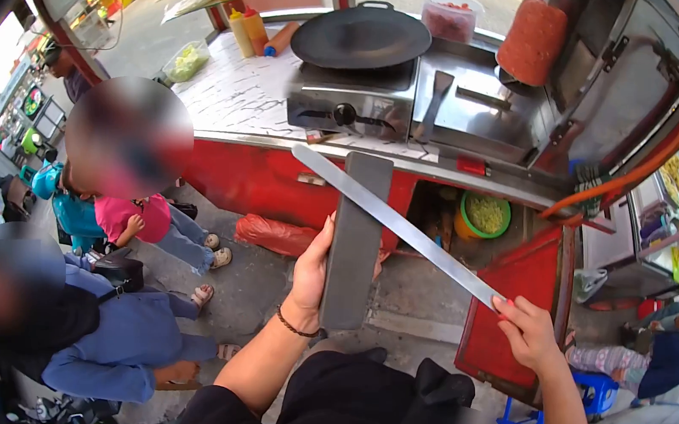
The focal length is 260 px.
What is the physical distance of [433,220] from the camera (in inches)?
46.35

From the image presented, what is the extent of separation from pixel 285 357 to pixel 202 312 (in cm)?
148.7

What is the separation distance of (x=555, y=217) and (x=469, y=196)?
484 mm

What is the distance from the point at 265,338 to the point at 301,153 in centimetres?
24.5

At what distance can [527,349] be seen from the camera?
0.26 m

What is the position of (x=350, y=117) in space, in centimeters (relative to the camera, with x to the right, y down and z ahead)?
(2.2, -19.3, 51.0)

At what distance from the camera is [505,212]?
3.135 feet

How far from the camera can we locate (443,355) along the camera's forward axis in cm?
133.3

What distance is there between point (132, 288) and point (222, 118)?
2.119ft

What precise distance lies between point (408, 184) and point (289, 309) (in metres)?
0.42

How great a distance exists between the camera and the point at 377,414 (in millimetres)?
260

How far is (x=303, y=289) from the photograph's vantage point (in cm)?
28.6

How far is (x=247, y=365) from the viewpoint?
301 millimetres

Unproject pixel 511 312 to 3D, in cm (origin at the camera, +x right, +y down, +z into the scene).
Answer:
(23.7, 13.7, 28.4)

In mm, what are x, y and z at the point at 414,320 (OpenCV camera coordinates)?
(387, 562, 1228)

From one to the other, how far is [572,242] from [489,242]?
2.169 ft

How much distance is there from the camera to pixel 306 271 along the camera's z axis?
0.943ft

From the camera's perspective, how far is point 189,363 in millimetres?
713
